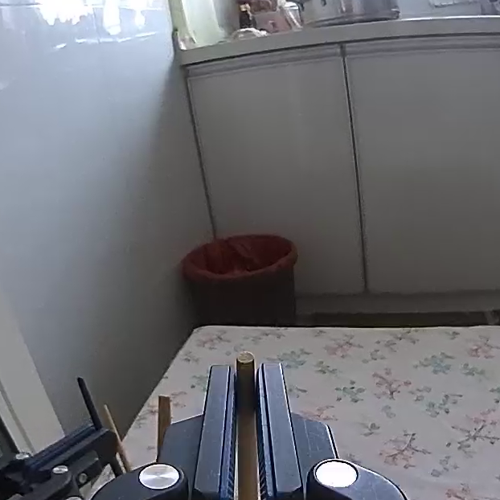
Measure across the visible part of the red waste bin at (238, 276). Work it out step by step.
Real size ≈ 23.5 cm
Opposite edges: (186, 280), (293, 280)
Size in pixels = 293 - 186 = 107 px
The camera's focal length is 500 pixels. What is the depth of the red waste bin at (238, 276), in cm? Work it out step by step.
Distance from the camera = focal length × real size / size in pixels = 500 × 23.5 / 107 = 109.8 cm
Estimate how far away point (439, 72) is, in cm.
101.1
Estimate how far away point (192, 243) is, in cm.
120.6
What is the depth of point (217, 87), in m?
1.173
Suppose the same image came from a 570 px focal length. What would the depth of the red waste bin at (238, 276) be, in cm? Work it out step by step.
Distance from the camera = focal length × real size / size in pixels = 570 × 23.5 / 107 = 125.2 cm
